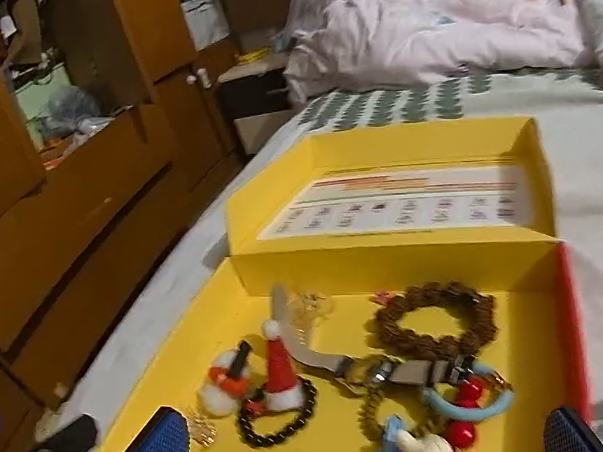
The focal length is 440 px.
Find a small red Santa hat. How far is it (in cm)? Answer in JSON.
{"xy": [282, 387], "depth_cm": 31.1}
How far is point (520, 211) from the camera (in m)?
0.390
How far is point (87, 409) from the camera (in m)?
0.383
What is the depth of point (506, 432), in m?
0.267
